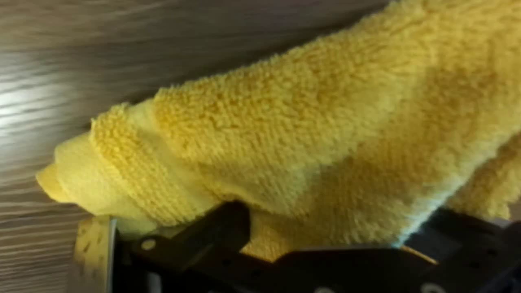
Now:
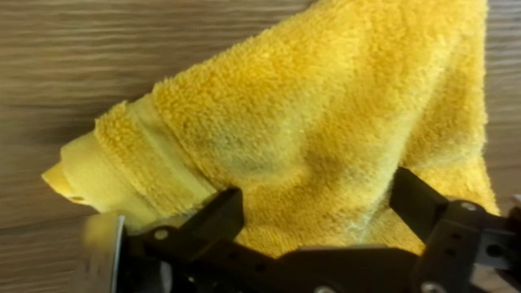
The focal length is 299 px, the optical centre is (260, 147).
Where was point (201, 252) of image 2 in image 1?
on the gripper
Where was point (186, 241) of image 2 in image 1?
on the gripper
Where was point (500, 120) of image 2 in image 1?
out of view
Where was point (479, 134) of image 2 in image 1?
out of view
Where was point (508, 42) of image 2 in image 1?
out of view
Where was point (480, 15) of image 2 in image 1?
out of view
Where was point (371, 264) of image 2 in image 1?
on the gripper
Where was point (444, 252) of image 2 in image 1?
on the gripper
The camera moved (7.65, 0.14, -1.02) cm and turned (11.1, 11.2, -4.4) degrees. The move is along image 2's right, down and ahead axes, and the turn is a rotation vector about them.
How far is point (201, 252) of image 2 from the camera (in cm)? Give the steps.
Same point in image 1: it moves with the camera, so can't triangulate
Depth: about 8.9 cm
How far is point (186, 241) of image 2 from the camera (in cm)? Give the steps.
Same point in image 1: it moves with the camera, so can't triangulate
Depth: about 9.7 cm
